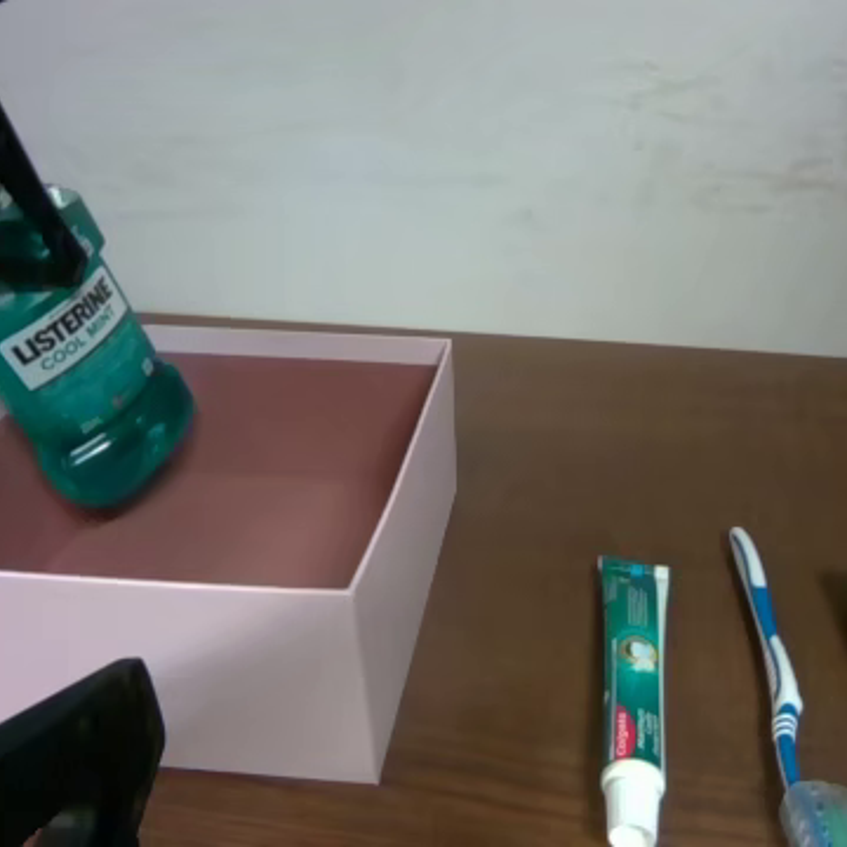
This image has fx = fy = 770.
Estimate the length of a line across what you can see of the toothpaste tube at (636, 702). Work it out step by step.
Real size ≈ 2.2 cm
Edge pixels: (603, 702), (662, 702)
Size in the image = 662 - 603 = 59 px
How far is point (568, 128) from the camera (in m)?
0.553
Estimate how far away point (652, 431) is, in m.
0.501
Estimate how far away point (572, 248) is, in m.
0.596
